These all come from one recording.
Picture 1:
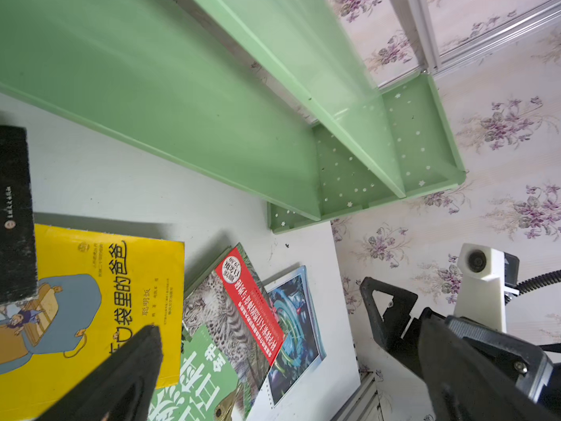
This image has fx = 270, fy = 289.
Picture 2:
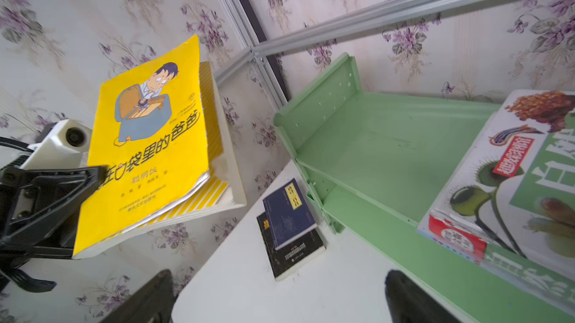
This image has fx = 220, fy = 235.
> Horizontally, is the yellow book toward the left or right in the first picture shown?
Left.
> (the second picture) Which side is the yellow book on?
Left.
